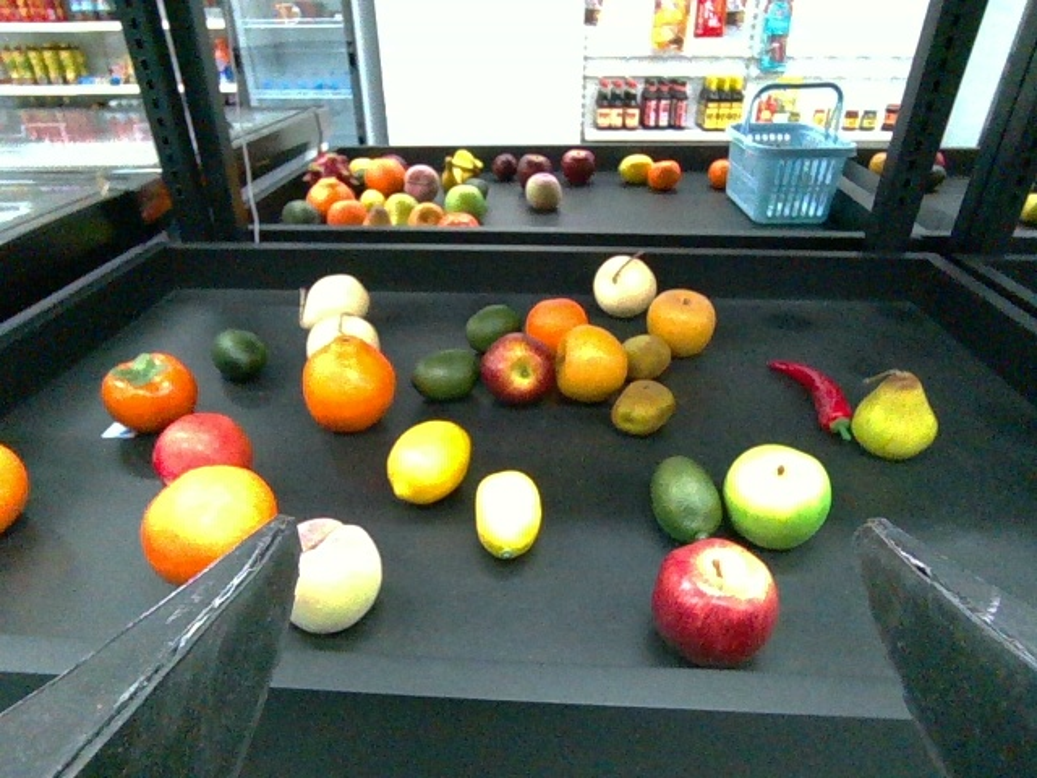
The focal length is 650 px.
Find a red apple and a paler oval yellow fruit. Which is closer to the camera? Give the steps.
Red apple: pixel (713, 602), depth ≈ 41.5 cm
Paler oval yellow fruit: pixel (506, 512), depth ≈ 53.1 cm
Comparison: 41.5 < 53.1
Answer: red apple
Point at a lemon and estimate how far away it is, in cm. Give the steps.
Pixel: (430, 462)
Opposite edges: (386, 462), (470, 462)
Span in pixels = 470 - 386 = 84 px
True span ≈ 7.7 cm
Depth = focal length × true span / span in pixels = 650 × 7.7 / 84 = 59.6 cm
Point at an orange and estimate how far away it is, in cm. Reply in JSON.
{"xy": [349, 384], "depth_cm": 67.0}
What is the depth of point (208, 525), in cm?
46.7
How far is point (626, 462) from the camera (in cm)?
65.5
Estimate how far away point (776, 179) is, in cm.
135.8
